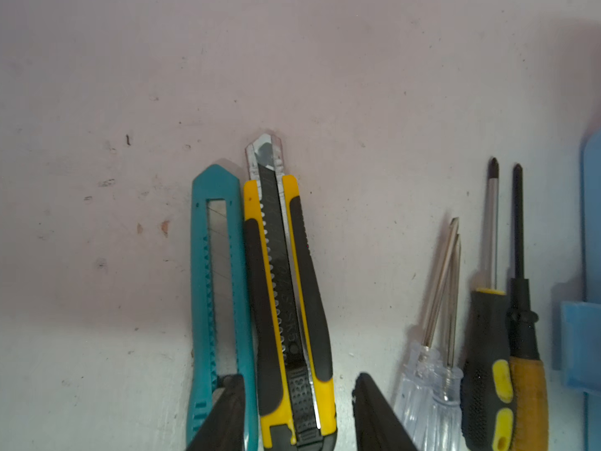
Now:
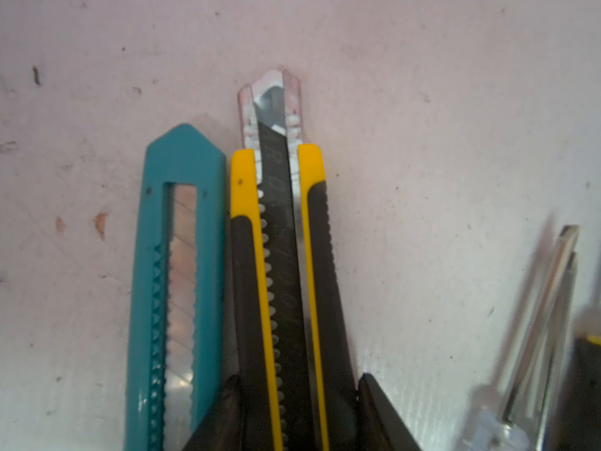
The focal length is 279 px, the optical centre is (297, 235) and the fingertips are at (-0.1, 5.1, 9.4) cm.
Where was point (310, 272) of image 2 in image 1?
[294, 251]
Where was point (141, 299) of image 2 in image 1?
[197, 270]
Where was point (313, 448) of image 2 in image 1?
[303, 360]
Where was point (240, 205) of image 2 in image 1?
[250, 213]
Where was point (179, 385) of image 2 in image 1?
[226, 326]
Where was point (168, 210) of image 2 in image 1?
[208, 215]
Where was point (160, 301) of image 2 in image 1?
[209, 270]
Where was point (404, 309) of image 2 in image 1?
[358, 276]
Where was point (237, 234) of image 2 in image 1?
[249, 229]
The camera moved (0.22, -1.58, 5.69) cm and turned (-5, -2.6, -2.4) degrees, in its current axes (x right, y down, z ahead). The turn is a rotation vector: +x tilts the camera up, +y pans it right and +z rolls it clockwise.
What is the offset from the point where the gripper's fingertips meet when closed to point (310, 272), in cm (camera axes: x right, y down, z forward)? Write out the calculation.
Same point in image 1: (294, 251)
Lens distortion: small
With the camera's turn undone = (294, 251) rotated by (5, 2.6, 2.4) degrees = (307, 227)
Parallax in y = 227 - 272 = -45 px
Pixels from centre = 227 - 235 = -8 px
Depth = (focal length · move down - pixels from centre · move ahead) / parallax = (279 · (-1.58) - (-8) · 5.69) / (-45) = (-440.82 - (-45.52)) / (-45) = -395.3 / (-45) = 8.8 cm
Right of the camera = (x - centre x) · depth / focal length = (310 - 297) · 8.8 / 279 = 0.4 cm
Down from the camera = (y - centre y) · depth / focal length = (272 - 235) · 8.8 / 279 = 1.2 cm
From the fingertips = (right, down, depth) - fingertips = (0.4, 1.2, 8.8) - (-0.1, 5.1, 9.4) = (0.5, -3.9, -0.6) cm
Between the fingers? no
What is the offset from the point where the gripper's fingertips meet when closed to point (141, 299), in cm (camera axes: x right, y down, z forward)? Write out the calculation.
Same point in image 1: (197, 270)
Lens distortion: small
With the camera's turn undone = (197, 270) rotated by (5, 2.6, 2.4) degrees = (211, 241)
Parallax in x = 211 - 141 = 70 px
Pixels from centre = 211 - 297 = -86 px
Depth = (focal length · move right - pixels from centre · move ahead) / parallax = (279 · 0.22 - (-86) · 5.69) / 70 = (61.38 - (-489.34)) / 70 = 550.72 / 70 = 7.9 cm
Right of the camera = (x - centre x) · depth / focal length = (141 - 297) · 7.9 / 279 = -4.4 cm
Down from the camera = (y - centre y) · depth / focal length = (299 - 235) · 7.9 / 279 = 1.8 cm
From the fingertips = (right, down, depth) - fingertips = (-4.4, 1.8, 7.9) - (-0.1, 5.1, 9.4) = (-4.3, -3.3, -1.5) cm
Between the fingers? no
